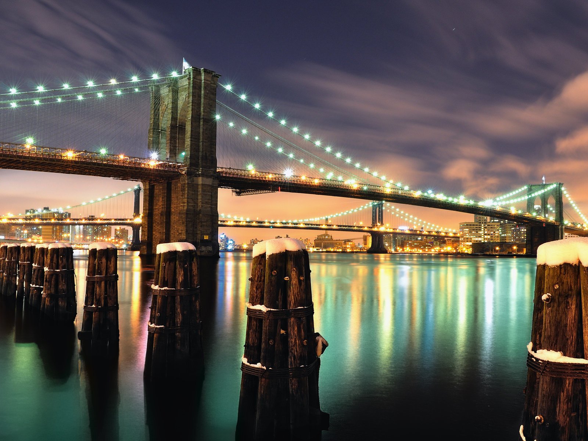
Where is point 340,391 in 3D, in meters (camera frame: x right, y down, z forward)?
(0.61, 2.27, 5.64)

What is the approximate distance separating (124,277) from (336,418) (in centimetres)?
2033

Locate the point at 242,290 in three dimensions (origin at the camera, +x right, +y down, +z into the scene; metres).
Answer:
(-2.16, 2.91, 17.84)

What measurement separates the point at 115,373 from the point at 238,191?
165ft

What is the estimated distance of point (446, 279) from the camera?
2758 centimetres

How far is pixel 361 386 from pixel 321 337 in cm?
226

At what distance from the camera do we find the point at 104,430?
4.57m

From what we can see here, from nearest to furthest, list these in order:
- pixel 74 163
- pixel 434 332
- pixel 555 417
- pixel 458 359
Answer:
1. pixel 555 417
2. pixel 458 359
3. pixel 434 332
4. pixel 74 163

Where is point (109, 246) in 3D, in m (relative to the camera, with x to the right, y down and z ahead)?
(-3.35, 0.48, 7.75)

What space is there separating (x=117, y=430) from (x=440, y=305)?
12493 mm

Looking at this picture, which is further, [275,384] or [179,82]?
[179,82]

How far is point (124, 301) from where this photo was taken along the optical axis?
45.0 ft

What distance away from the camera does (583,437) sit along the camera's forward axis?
8.66 feet

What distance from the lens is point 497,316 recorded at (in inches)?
500

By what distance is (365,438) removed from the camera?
439cm

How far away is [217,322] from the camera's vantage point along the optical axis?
10.6 m

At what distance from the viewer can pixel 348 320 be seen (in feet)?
37.3

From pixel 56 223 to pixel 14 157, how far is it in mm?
45585

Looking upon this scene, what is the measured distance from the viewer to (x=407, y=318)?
11852 millimetres

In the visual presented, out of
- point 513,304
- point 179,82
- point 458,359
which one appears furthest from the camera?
point 179,82

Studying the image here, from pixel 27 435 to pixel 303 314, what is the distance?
10.8 ft

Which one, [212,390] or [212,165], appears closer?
[212,390]

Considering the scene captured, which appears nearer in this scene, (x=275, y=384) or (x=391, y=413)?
(x=275, y=384)
